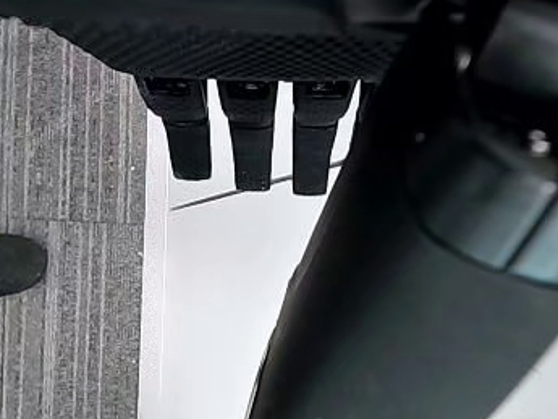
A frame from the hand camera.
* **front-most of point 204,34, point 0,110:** point 204,34
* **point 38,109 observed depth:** 58.8 centimetres
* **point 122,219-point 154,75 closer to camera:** point 154,75
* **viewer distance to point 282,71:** 8.5 centimetres
